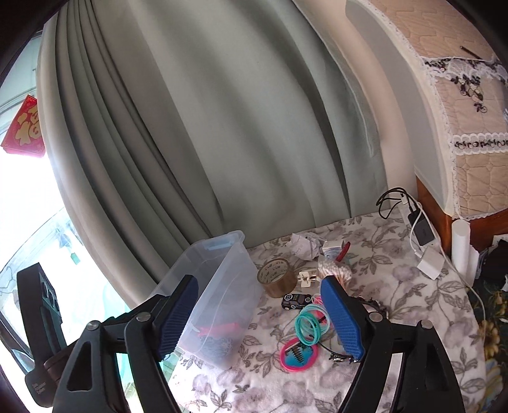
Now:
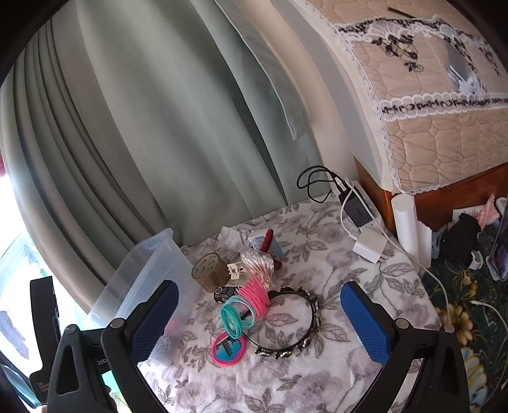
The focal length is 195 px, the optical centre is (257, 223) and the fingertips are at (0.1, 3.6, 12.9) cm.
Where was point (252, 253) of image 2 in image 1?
[329, 263]
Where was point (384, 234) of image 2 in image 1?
[443, 254]
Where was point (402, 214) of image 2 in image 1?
[461, 238]
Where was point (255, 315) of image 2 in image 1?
[330, 323]
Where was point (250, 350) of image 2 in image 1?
[322, 357]
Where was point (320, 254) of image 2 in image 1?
[386, 268]
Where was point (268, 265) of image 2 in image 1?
[346, 276]
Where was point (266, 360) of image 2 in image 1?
[338, 365]
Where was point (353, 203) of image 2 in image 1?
[421, 224]
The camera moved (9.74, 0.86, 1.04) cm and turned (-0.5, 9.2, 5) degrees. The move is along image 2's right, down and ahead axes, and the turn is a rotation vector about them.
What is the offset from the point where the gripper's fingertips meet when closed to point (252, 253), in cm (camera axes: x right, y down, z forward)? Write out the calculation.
Match in image 1: (329, 263)
Lens distortion: too large to triangulate
Depth ~ 36.2 cm
Right of the camera = (x - centre x) * depth / focal length = (252 - 257) * 36.2 / 195 = -0.9 cm
Down from the camera = (y - centre y) * depth / focal length = (253 - 223) * 36.2 / 195 = 5.6 cm
From the fingertips = (right, down, depth) - fingertips = (-0.9, 5.6, 36.2) - (0.1, 3.6, 12.9) = (-1.0, 2.0, 23.3) cm
Between the fingers? no
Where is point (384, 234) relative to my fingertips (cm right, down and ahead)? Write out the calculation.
Match in image 1: (443, 254)
Lens distortion: too large to triangulate
Depth ~ 28.2 cm
Right of the camera ~ 21.8 cm
Down from the camera ~ 1.9 cm
From the fingertips = (right, down, depth) - fingertips = (21.8, 1.9, 28.2) - (0.1, 3.6, 12.9) = (21.7, -1.7, 15.3) cm
Between the fingers? no
